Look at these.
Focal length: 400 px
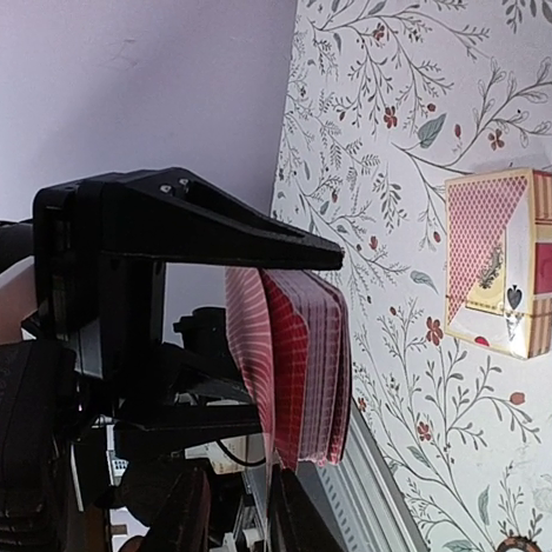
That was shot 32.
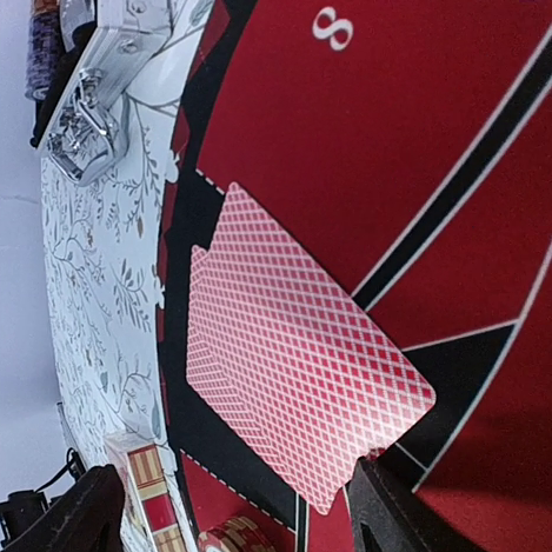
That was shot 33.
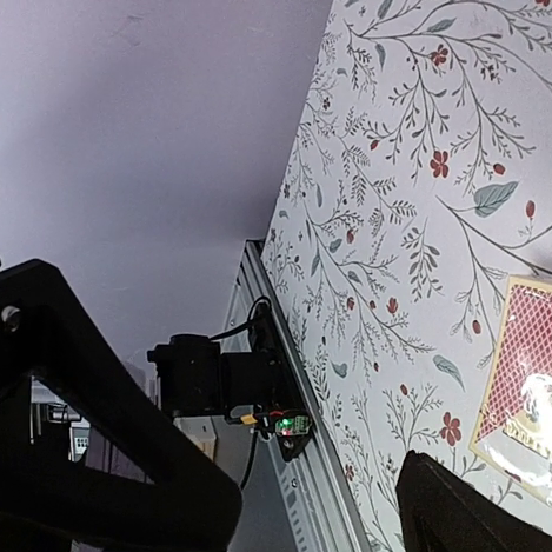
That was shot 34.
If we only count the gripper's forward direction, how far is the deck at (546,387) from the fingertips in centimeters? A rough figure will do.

To be level with the deck at (546,387), the gripper must still advance 3 cm.

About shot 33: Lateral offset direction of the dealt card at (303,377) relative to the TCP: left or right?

The side of the gripper that the dealt card at (303,377) is on is the right.

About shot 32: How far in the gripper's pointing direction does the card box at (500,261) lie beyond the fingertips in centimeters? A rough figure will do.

Projected onto the approach axis, the distance from the fingertips to the card box at (500,261) comes to 9 cm.

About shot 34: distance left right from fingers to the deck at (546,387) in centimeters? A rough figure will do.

To line the gripper up with the deck at (546,387), it needs to move 13 cm right.

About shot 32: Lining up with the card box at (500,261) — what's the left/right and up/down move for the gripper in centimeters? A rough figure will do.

To line the gripper up with the card box at (500,261), it should move 13 cm right and 2 cm up.

